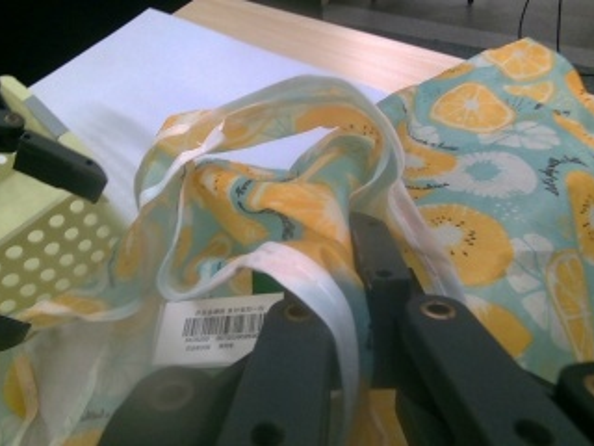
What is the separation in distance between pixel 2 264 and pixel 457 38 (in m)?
1.60

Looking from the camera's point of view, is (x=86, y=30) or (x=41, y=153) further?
(x=86, y=30)

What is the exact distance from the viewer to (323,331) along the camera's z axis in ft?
0.22

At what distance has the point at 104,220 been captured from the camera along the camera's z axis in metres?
0.29

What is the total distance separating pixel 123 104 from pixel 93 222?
0.735ft

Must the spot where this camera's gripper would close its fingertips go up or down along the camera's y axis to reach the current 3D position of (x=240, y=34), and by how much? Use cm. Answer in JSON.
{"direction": "up", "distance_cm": 24.6}

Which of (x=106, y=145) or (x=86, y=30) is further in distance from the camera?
(x=86, y=30)

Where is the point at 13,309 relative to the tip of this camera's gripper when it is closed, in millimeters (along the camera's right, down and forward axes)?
(-203, 52, 164)

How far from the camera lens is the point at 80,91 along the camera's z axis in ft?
1.62

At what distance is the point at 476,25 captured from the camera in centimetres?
146.6

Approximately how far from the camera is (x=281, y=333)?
68 mm

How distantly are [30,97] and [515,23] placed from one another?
1579 millimetres

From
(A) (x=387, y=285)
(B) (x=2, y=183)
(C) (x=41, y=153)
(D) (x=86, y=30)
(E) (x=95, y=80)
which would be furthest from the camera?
(D) (x=86, y=30)

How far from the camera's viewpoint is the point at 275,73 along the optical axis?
1.387 ft

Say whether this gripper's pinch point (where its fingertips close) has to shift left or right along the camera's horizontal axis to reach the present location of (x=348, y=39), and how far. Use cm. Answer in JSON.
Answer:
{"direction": "right", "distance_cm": 4.7}

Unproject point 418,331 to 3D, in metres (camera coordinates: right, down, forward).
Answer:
(0.020, 0.018, 0.067)

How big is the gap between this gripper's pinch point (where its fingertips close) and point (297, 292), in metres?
0.04

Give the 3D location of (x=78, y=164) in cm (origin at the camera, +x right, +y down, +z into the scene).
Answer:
(-10.0, -2.7, 18.7)

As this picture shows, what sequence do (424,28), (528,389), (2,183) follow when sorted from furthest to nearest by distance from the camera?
1. (424,28)
2. (2,183)
3. (528,389)

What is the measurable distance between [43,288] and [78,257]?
0.03 metres

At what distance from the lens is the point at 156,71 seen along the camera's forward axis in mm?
483

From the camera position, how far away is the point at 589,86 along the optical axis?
1.18 meters

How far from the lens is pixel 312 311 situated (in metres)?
0.07

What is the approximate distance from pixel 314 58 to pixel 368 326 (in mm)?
414

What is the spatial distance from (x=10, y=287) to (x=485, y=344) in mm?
297

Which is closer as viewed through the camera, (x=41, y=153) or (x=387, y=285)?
(x=387, y=285)

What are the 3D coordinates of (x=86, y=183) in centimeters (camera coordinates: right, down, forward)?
(-10.0, -1.9, 19.3)
